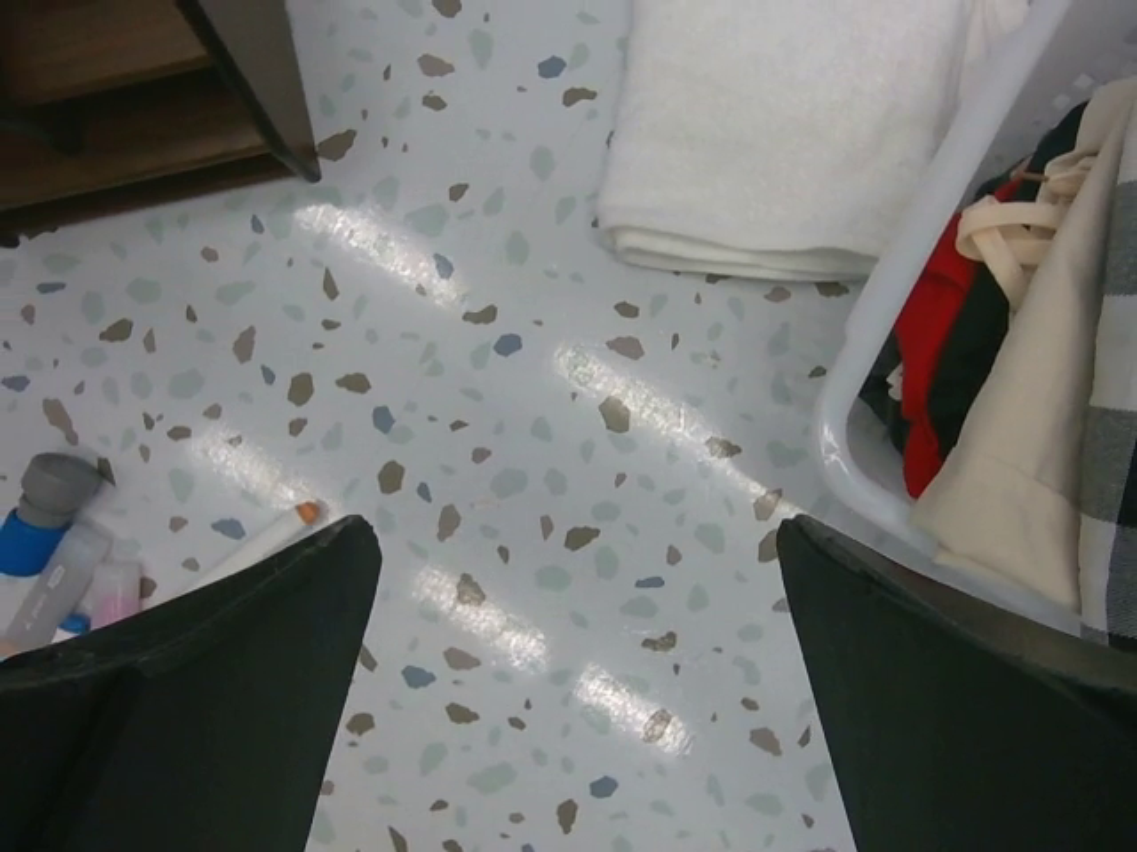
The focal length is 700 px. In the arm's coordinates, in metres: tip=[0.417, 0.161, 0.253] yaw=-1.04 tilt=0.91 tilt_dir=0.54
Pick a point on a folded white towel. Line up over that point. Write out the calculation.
Folded white towel: pixel (782, 126)
Spot straight below the gripper: (586, 482)
Offset right in the picture ≈ 0.101 m
Offset up in the picture ≈ 0.182 m
Picture right, in the arm's axes = (cos(yaw), sin(yaw)) = (cos(-1.04), sin(-1.04)) = (0.506, -0.862)
Picture up, in the arm's axes = (-sin(yaw), cos(yaw)) = (0.862, 0.506)
Move = offset right * picture right + offset up * picture up = 0.101 * (0.506, -0.862) + 0.182 * (0.862, 0.506) = (0.208, 0.005) m
Goal = tip + move = (0.417, 0.161) + (0.208, 0.005) = (0.625, 0.166) m
Distance to move = sqrt(0.208^2 + 0.005^2) = 0.208 m
Already lined up (within 0.02 m)? 0.208 >= 0.02, so no
